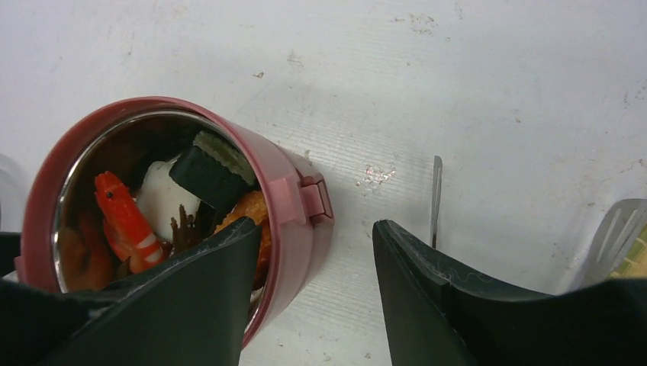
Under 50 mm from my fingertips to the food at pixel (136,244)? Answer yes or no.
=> No
